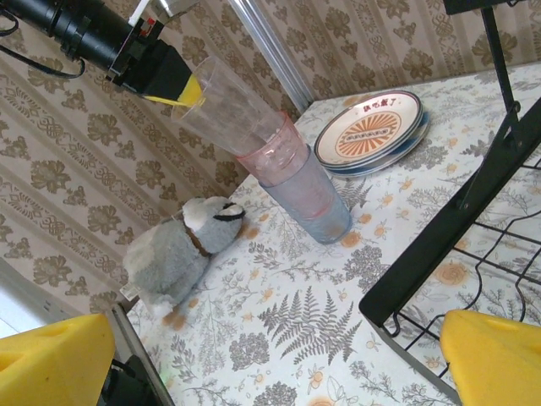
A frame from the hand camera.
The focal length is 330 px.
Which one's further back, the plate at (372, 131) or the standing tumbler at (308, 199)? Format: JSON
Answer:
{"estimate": "plate"}
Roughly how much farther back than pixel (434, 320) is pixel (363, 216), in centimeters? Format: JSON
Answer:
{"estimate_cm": 16.6}
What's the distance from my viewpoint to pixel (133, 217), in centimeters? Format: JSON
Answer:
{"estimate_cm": 75.1}
